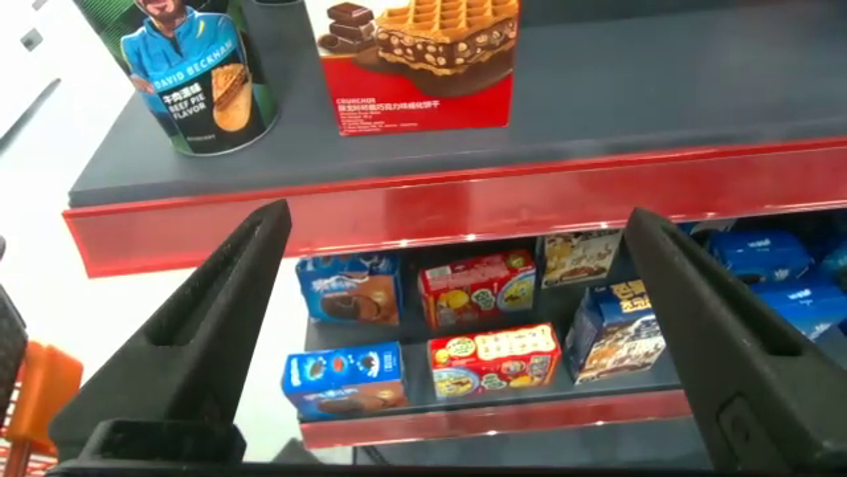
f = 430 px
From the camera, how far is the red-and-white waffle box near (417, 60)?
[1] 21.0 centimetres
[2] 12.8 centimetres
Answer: 1
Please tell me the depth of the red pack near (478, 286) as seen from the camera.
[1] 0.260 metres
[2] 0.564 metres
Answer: 2
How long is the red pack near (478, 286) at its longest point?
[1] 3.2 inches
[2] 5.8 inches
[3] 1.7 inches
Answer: 2
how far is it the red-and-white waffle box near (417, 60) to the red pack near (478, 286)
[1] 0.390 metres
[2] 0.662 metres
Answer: 1
